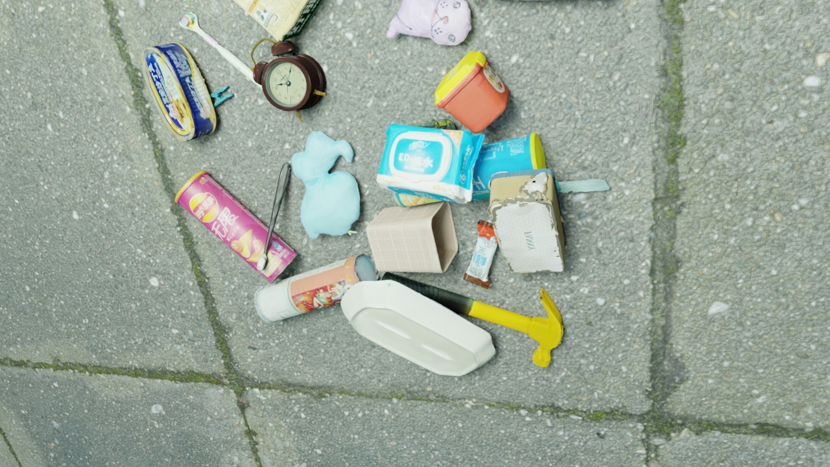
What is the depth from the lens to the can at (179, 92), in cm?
91.9
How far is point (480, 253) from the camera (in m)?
0.896
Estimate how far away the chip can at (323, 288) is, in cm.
100.9
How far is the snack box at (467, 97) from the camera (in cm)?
77.9
